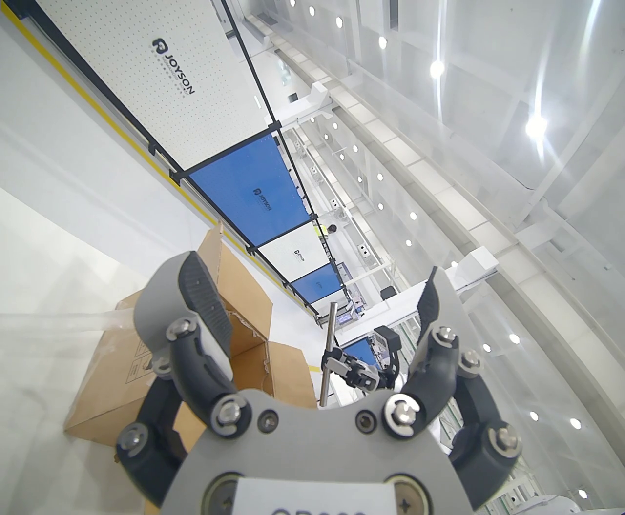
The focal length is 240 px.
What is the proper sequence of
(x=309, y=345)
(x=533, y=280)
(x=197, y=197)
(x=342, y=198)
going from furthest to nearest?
(x=342, y=198)
(x=533, y=280)
(x=309, y=345)
(x=197, y=197)

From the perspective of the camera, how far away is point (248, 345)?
59.7 cm

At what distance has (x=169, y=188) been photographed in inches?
80.90

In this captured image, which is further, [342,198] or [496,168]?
[342,198]

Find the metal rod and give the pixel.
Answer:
[329,332]

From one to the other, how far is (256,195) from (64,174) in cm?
180.5

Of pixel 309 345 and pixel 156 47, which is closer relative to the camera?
pixel 156 47

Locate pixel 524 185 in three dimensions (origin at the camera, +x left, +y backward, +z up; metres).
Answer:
(-5.973, -6.455, 2.101)

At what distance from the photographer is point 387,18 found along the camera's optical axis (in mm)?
7762

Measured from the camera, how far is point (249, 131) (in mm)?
2161

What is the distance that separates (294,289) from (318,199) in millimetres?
6335

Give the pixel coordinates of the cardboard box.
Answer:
(117, 375)

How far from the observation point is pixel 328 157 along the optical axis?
1133.9 cm

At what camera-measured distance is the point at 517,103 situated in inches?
226.01

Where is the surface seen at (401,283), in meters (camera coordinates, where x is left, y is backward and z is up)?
(-3.331, -9.364, -1.061)

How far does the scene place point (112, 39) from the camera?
1358 millimetres

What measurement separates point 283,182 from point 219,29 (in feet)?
4.718

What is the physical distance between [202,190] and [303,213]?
1.322 m

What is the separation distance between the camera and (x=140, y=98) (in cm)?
167.1
